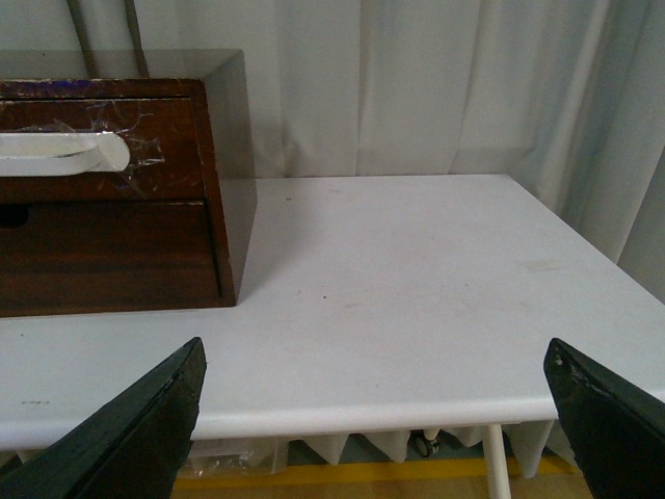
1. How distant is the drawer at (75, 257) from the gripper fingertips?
34.9 centimeters
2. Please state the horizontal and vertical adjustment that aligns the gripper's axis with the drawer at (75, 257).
23.4 centimeters to the left, 11.2 centimeters down
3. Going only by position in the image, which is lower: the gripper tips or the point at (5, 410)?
the point at (5, 410)
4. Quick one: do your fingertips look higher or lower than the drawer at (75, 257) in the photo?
lower
